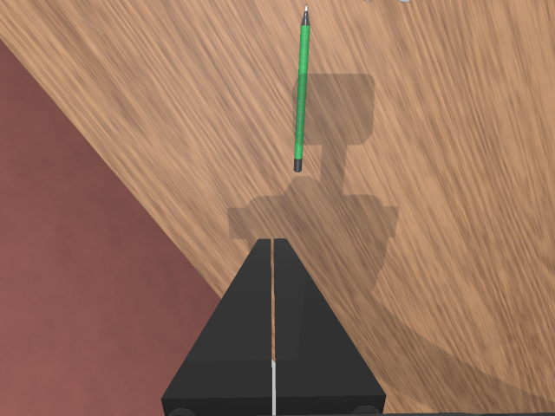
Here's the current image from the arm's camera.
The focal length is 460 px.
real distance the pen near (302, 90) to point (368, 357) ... 35.0 cm
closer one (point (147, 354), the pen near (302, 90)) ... The pen near (302, 90)
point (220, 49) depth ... 36.2 cm
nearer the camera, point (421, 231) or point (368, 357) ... Point (421, 231)
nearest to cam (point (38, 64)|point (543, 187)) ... Point (38, 64)
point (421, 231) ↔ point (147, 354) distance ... 62.1 cm
